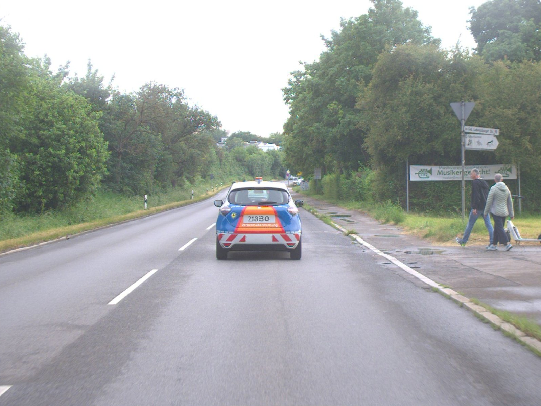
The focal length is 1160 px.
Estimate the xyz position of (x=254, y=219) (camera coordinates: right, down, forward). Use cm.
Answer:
(-30, 32, 2196)

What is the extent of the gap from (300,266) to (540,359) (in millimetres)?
11409

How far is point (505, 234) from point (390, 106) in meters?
29.7

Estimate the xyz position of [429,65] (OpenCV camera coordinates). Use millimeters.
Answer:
(7026, -6050, 51231)

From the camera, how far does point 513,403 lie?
8.09 meters

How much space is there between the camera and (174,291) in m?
15.8

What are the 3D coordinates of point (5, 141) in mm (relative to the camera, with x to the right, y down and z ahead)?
(-9799, -2249, 42886)

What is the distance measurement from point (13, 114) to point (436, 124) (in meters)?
18.9

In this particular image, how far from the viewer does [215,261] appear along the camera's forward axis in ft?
71.7

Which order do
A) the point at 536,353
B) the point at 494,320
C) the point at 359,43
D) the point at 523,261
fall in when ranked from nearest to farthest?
the point at 536,353
the point at 494,320
the point at 523,261
the point at 359,43

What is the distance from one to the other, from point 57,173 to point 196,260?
88.1 feet

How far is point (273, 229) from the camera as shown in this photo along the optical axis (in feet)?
71.6

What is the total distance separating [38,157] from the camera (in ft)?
156

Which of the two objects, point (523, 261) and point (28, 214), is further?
point (28, 214)

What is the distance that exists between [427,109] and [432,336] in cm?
4012

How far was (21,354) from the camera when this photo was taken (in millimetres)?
10235

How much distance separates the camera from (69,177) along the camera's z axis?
4794cm

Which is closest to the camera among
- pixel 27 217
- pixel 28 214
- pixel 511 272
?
pixel 511 272

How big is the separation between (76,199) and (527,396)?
4204 centimetres

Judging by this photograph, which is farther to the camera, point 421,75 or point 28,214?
point 421,75

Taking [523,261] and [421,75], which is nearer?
[523,261]

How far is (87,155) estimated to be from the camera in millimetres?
47997

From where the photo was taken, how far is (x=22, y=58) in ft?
139
